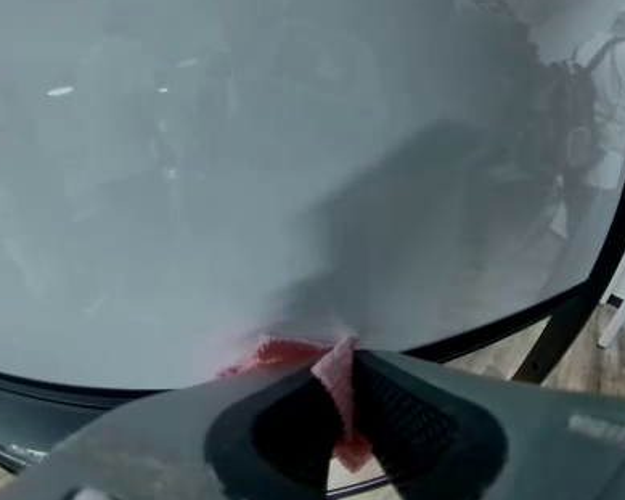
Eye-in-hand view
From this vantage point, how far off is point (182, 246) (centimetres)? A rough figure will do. The camera is 8 cm from point (182, 246).
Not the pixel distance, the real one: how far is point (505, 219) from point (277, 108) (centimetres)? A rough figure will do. Around 11 cm, point to point.
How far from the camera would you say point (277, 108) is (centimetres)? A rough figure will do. 7 cm or so.
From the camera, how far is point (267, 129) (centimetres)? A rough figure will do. About 7 cm from the camera.
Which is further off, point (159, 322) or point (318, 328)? Point (318, 328), it's more distant.
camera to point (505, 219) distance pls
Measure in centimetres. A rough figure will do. It's about 9 cm away.
